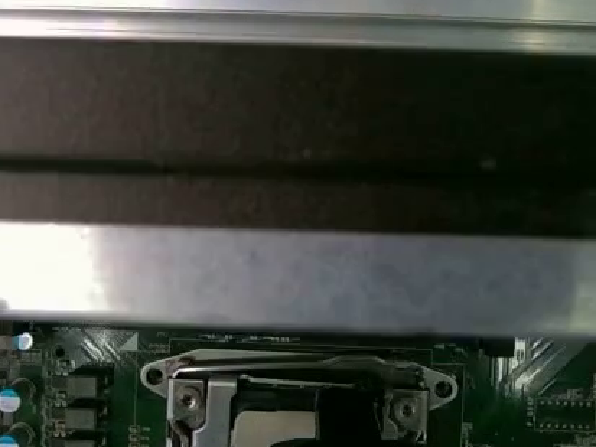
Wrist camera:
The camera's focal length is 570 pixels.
How far off is the surface at 267,352 from whoever took this picture in m? Return JSON.
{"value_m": 0.190}
Which of the surface at 108,430 and the surface at 417,137 is at the front, depth-wise? Return JSON.
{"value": "surface at 417,137"}
How far is the surface at 427,345 from where the picture was taken in m? Return JSON.
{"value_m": 0.189}
At what distance from the camera does the surface at 409,404 appear in m? Return JSON.
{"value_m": 0.185}
At what distance from the camera does the surface at 550,390 appear in m? Return JSON.
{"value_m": 0.189}
